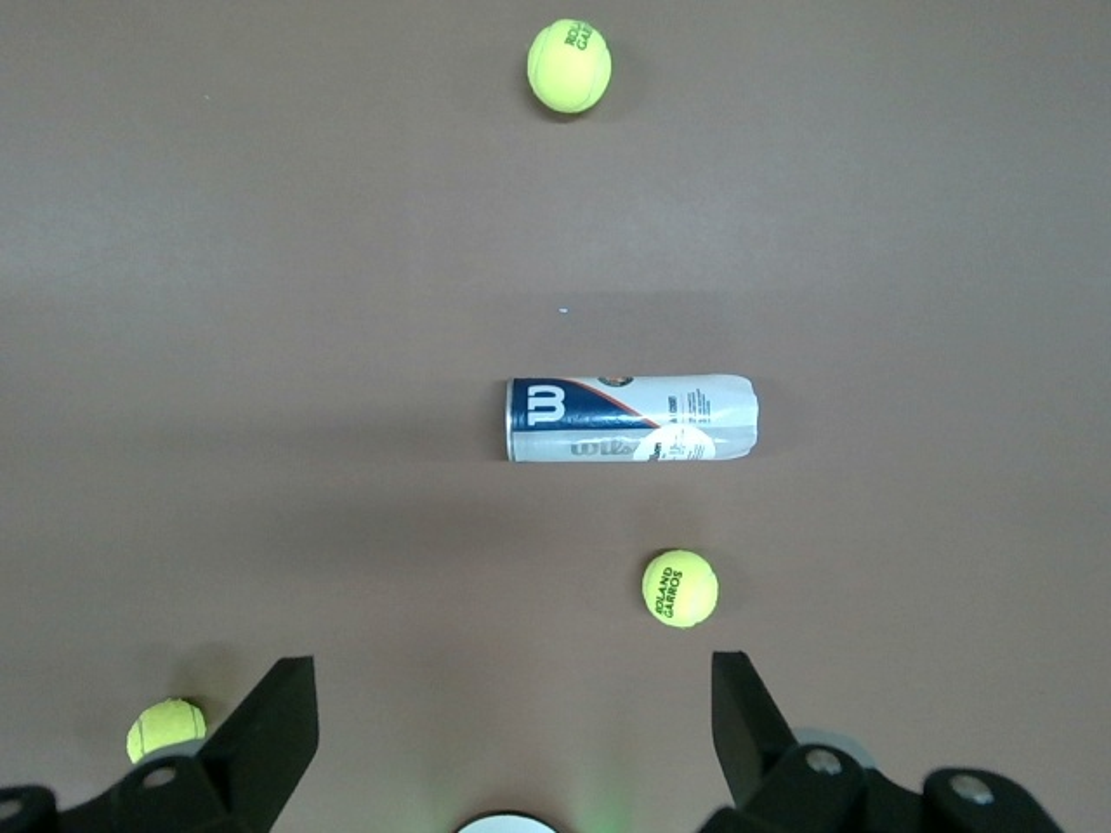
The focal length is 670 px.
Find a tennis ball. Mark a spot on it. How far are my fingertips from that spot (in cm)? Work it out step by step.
Where the fingertips would meet: at (515, 663), depth ~ 16.4 cm
Tennis ball: at (568, 56), depth ~ 52.2 cm
Ahead = object depth - fingertip depth = 52.2 - 16.4 = 35.8 cm
Right of the fingertips ~ 1.8 cm
Down from the fingertips ~ -34.4 cm
Distance = sqrt(ahead**2 + right**2 + down**2) = sqrt(35.8**2 + 1.8**2 + (-34.4)**2) = 49.7 cm
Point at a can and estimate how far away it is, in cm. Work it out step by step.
Location: (561, 417)
Edge pixels: (505, 420), (757, 417)
Size in pixels = sqrt((757 - 505)**2 + (420 - 417)**2) = 252 px
Actual size ~ 21.0 cm
Depth = focal length * actual size / size in pixels = 670 * 21.0 / 252 = 55.8 cm
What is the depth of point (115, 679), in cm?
68.7
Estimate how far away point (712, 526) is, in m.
0.647
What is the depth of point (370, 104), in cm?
58.9
